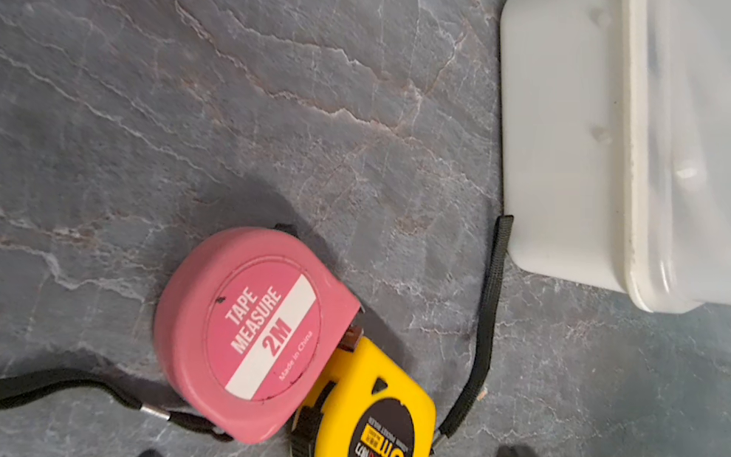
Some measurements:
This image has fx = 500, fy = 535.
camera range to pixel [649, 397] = 16.2 in.
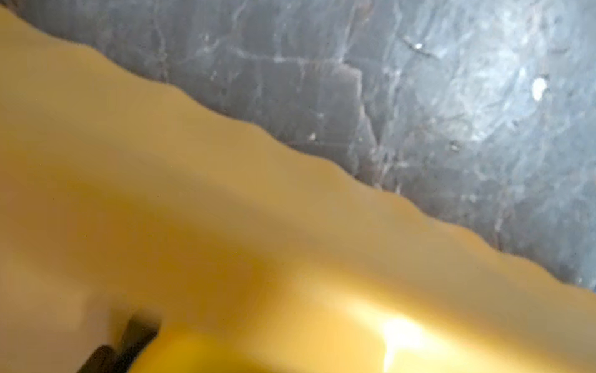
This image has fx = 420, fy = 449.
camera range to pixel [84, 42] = 2.8 in.
